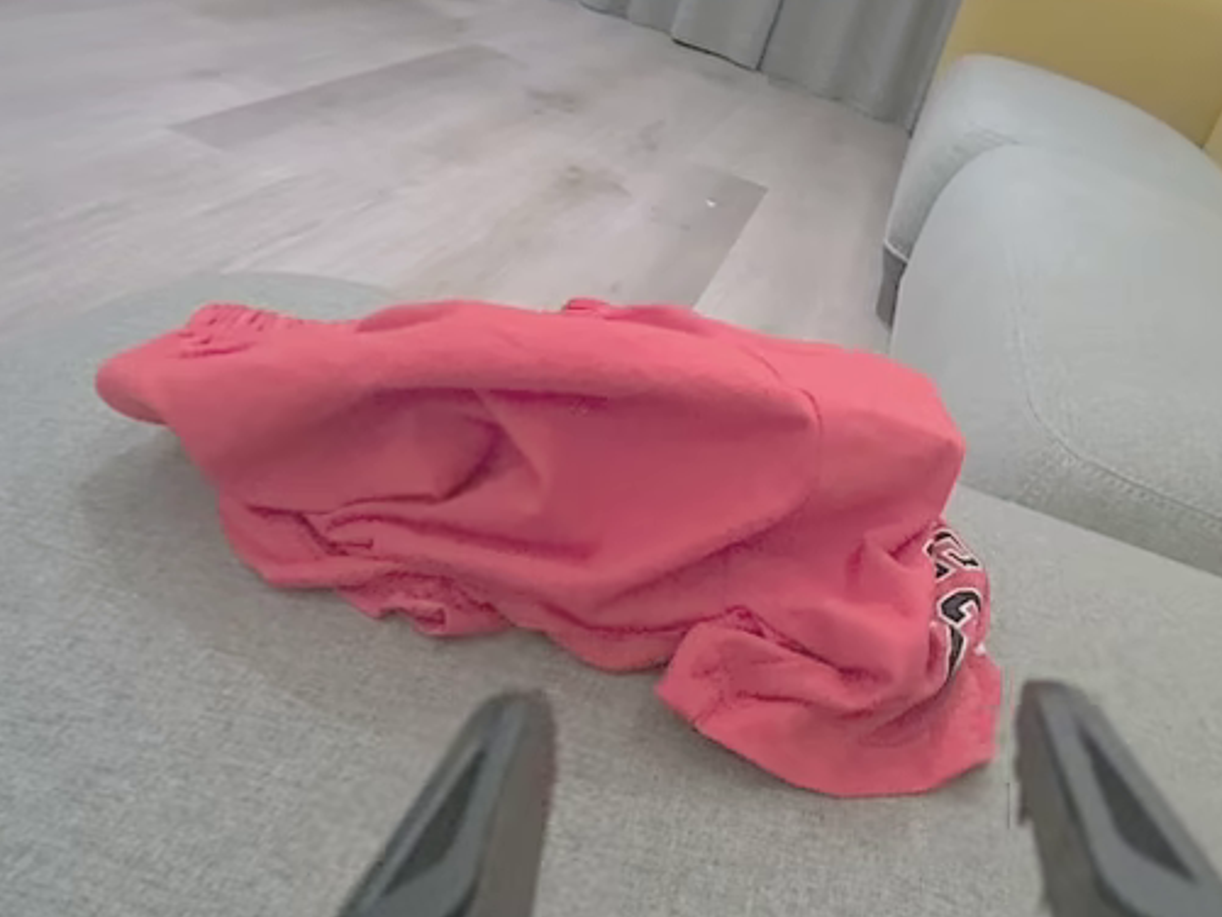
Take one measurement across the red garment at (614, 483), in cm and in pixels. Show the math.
Actual span ≈ 23.4 cm
Edge pixels: (190, 320), (987, 627)
Span in the image = √((987 - 190)² + (627 - 320)²) = 854 px
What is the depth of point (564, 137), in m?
2.197
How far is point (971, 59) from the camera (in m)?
2.592
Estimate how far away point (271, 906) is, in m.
0.219
